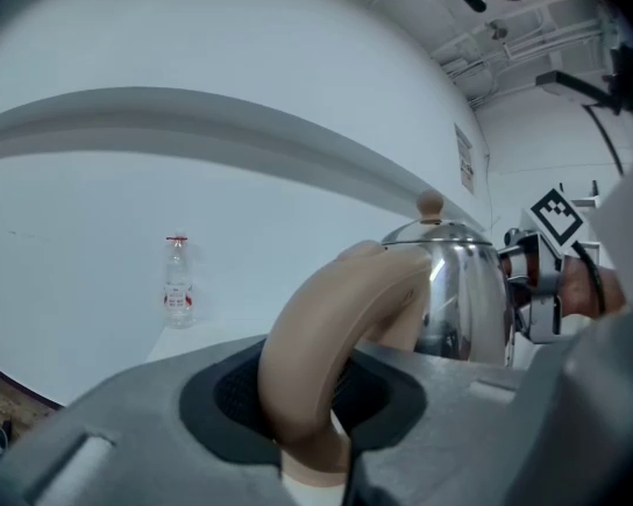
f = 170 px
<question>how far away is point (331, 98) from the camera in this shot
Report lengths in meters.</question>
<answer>0.508 m</answer>
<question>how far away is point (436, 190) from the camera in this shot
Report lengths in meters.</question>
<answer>0.836 m</answer>
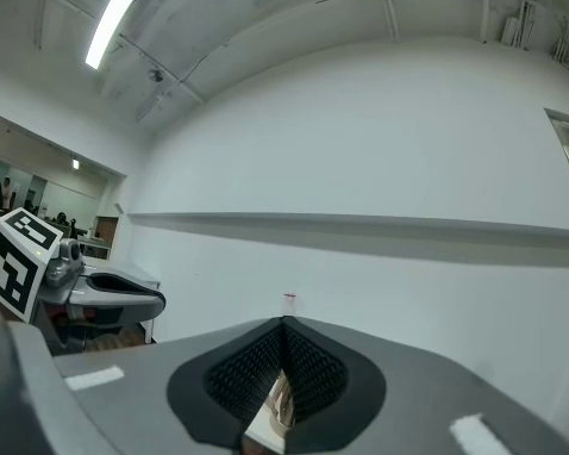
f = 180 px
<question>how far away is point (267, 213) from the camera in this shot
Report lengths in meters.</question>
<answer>1.015 m</answer>
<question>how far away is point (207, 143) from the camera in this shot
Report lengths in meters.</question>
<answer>1.586 m</answer>
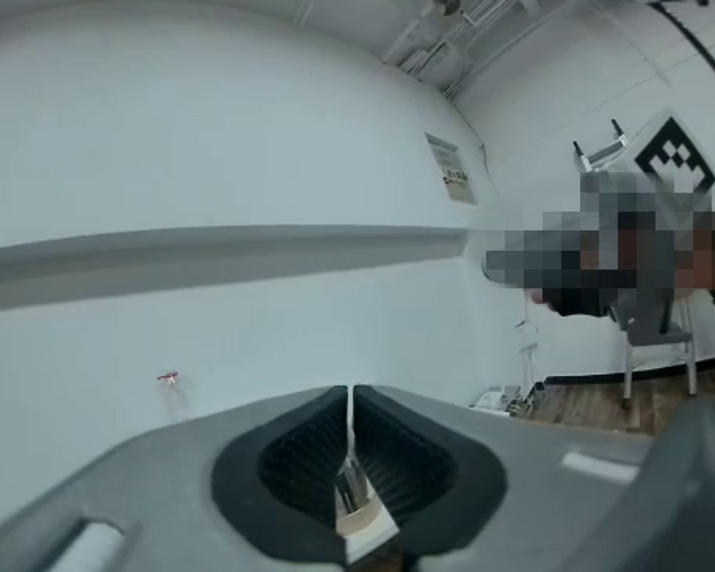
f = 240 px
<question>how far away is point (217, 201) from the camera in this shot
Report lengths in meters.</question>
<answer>0.670 m</answer>
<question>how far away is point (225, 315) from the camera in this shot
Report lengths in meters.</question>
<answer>0.760 m</answer>
